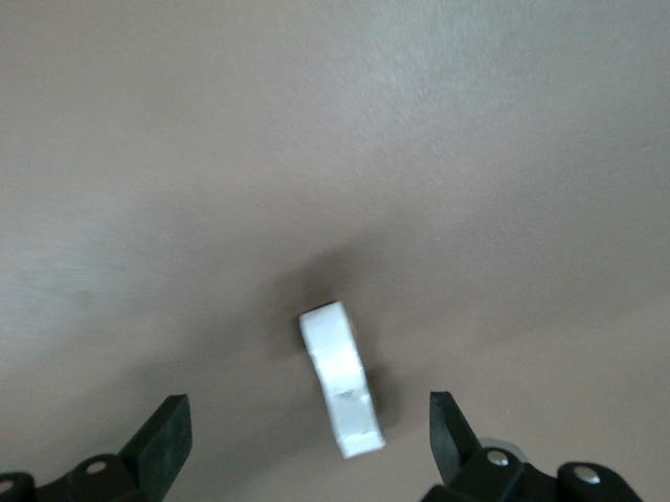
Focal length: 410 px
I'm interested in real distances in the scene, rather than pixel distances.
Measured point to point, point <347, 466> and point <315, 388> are 4.6 centimetres apart.
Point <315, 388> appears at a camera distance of 19.2 centimetres.
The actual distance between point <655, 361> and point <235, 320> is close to 20.2 centimetres.
